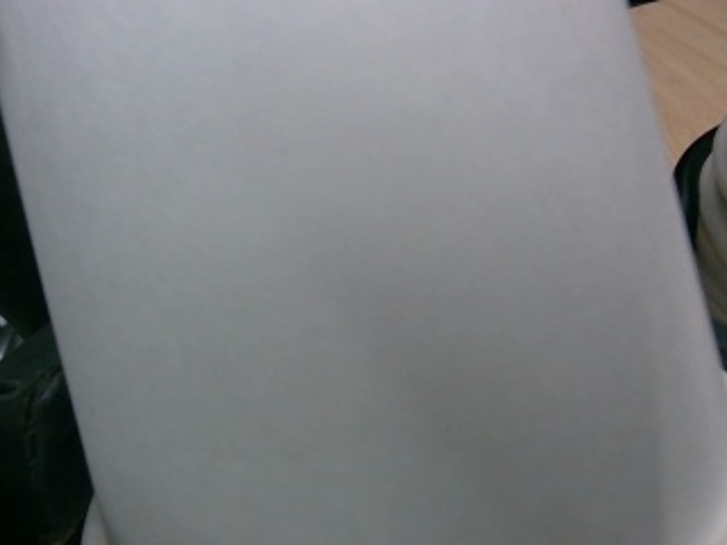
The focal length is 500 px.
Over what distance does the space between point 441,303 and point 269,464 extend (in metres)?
0.026

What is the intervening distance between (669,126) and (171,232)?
1.312 feet

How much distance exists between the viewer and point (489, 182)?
0.163ft

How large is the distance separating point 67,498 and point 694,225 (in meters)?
0.151

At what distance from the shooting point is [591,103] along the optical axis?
5.3cm

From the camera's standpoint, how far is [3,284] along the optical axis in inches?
15.03

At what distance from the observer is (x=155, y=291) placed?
5.1 centimetres

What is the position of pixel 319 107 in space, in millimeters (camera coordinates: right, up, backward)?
(-4, 16, -47)

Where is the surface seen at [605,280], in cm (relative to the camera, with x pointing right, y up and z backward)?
(2.5, -0.1, -5.4)

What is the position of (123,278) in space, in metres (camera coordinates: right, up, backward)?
(-0.026, -0.001, -0.051)

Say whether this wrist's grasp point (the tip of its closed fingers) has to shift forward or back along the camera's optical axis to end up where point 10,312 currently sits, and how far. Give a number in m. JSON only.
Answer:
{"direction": "forward", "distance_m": 0.295}

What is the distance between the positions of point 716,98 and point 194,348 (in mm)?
440

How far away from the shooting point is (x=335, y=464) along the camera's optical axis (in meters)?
0.055

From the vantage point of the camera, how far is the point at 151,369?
53 mm

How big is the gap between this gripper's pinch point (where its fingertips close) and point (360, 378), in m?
0.060

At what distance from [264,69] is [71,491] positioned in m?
0.061

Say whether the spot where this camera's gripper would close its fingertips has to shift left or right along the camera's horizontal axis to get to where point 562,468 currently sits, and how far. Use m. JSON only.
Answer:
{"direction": "right", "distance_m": 0.022}

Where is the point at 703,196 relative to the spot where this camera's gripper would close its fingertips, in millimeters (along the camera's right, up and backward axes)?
(88, 26, -22)

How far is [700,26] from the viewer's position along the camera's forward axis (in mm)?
444

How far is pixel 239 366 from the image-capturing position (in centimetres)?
5.2

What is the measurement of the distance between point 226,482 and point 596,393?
43mm

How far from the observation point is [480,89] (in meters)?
0.049
